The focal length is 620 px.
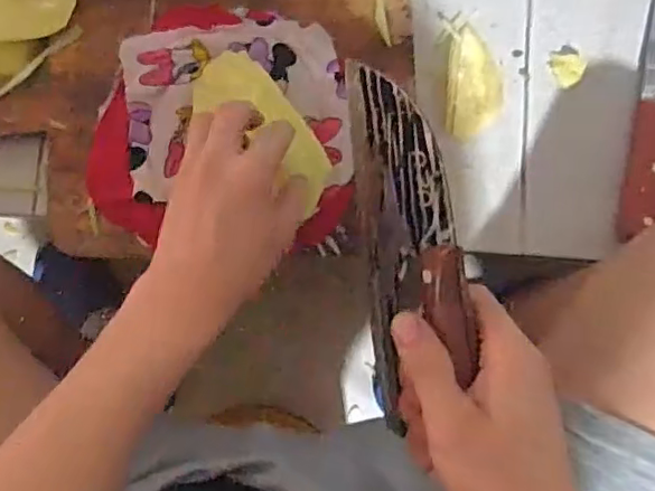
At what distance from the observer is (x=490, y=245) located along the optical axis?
527 mm

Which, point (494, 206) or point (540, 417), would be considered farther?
point (494, 206)

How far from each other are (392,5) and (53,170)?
0.303m

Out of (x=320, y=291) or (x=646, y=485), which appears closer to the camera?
(x=646, y=485)

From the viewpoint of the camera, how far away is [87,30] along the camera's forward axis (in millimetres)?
462

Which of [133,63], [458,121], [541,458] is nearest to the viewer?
[541,458]

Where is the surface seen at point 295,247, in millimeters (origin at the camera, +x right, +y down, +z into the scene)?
(-28, 0, 486)

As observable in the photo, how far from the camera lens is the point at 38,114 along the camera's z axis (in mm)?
465

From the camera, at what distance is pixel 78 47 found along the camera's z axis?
1.515ft

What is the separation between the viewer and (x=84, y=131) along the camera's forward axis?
46.5cm

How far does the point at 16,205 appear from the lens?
0.482 m

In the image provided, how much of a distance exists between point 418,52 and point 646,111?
0.597 feet

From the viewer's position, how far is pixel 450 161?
0.528 meters

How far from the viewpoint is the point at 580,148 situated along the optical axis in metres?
0.536

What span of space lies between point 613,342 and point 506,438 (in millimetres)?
127

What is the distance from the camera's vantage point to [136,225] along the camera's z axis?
471 millimetres

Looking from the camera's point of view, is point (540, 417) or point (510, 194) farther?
point (510, 194)

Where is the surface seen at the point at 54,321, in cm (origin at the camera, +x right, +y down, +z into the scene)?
(-23.0, 6.4, 50.2)

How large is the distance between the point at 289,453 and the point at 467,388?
17.1 cm

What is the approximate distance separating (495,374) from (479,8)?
330 millimetres

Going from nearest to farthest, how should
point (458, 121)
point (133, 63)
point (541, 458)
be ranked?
point (541, 458) → point (133, 63) → point (458, 121)

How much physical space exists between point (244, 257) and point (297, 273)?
126 mm

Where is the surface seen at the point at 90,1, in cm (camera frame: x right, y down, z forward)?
(-19.2, -19.8, 46.1)
